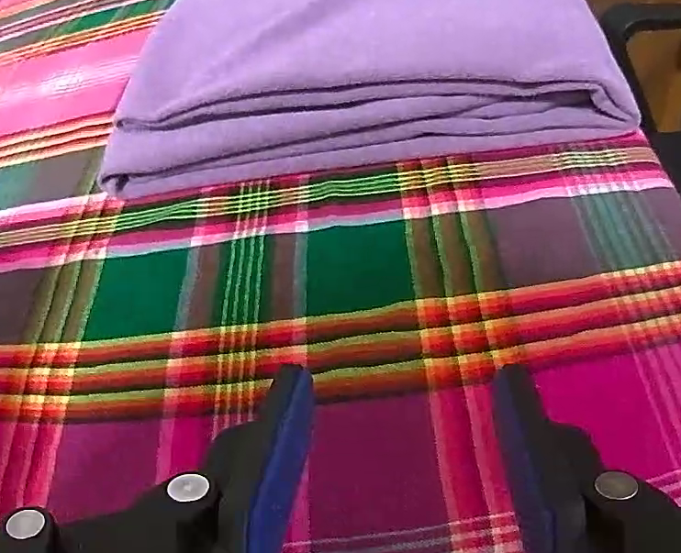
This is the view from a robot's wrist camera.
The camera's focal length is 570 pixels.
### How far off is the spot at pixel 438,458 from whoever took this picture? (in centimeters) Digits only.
14.2

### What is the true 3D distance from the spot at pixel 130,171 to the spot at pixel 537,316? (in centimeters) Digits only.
16.6

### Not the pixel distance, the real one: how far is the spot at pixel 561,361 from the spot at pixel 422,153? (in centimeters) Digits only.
10.1

